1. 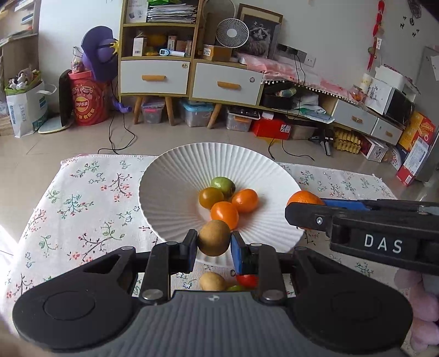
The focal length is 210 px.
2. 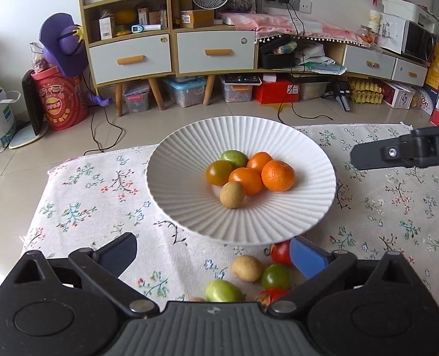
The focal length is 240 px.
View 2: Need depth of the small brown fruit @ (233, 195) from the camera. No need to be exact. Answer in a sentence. It's 24 centimeters away.
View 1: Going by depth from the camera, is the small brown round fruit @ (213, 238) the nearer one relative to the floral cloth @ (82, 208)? Yes
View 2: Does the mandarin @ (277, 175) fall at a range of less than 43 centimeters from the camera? Yes
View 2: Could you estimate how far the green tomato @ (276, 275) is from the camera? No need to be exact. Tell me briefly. Depth: 18 centimeters.
